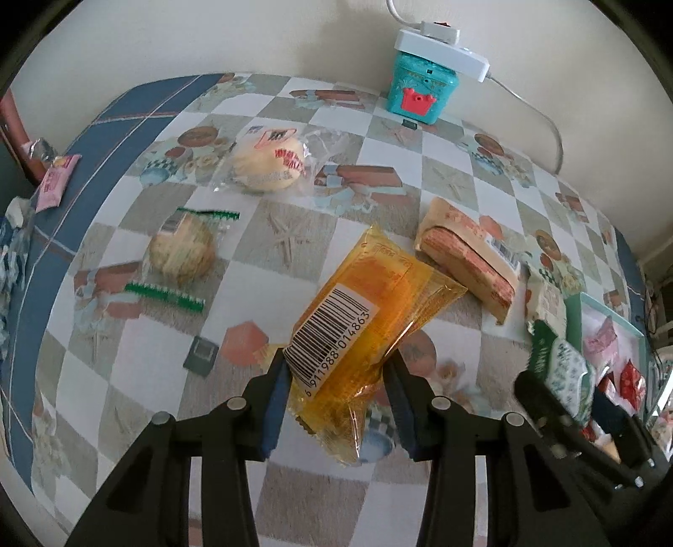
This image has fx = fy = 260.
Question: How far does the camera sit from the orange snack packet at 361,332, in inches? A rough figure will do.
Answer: 4 inches

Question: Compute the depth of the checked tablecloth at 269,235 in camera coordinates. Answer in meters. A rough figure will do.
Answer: 0.19 meters

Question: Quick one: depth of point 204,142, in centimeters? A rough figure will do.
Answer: 22 centimeters

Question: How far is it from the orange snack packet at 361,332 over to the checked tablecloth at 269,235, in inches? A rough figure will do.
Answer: 5 inches

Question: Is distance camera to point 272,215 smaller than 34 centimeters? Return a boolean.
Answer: true

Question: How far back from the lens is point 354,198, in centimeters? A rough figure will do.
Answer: 21 centimeters

